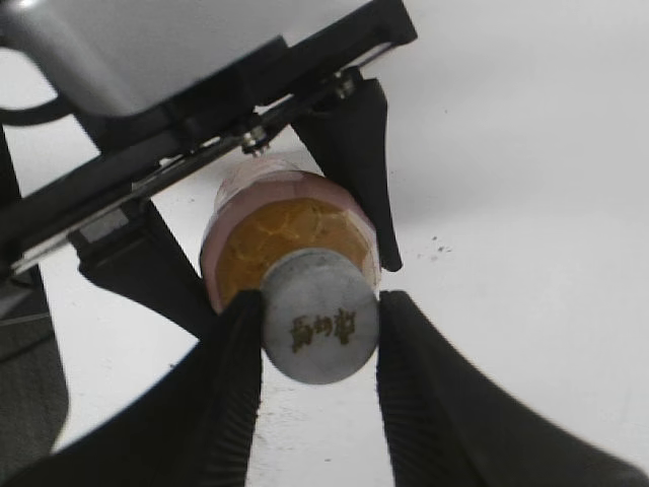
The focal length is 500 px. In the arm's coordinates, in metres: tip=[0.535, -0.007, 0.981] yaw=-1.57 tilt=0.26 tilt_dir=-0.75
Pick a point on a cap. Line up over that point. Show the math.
Cap: pixel (321, 329)
Going straight down, the gripper lands at: (322, 328)
Gap right in the picture ≈ -0.001 m
Gap up in the picture ≈ 0.004 m
Picture right, in the arm's axes = (cos(yaw), sin(yaw)) = (cos(-1.57), sin(-1.57)) = (0.001, -1.000)
Picture up, in the arm's axes = (-sin(yaw), cos(yaw)) = (1.000, 0.001)
Move = gap right × picture right + gap up × picture up = -0.001 × (0.001, -1.000) + 0.004 × (1.000, 0.001) = (0.004, 0.001) m
New position = tip + move = (0.535, -0.007) + (0.004, 0.001) = (0.539, -0.006) m
Distance to move = √(0.004² + 0.001²) = 0.004 m
Lined up before moving (within 0.02 m)? 0.004 < 0.02, so yes
